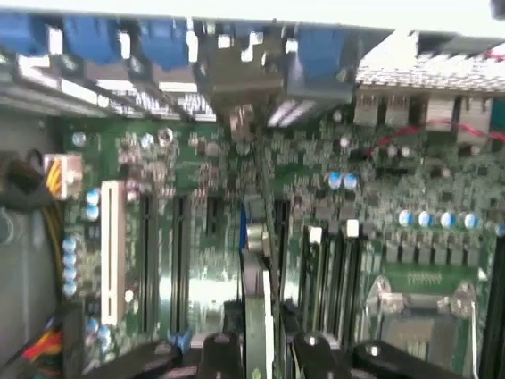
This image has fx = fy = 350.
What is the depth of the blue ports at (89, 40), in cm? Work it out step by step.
True size: about 1.3 cm
Edge pixels: (67, 40), (118, 40)
Size in pixels = 118 - 67 = 51 px
Depth = focal length * true size / size in pixels = 350 * 1.3 / 51 = 8.9 cm
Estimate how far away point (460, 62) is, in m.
0.130
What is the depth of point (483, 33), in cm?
6.5
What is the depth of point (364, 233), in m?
0.218
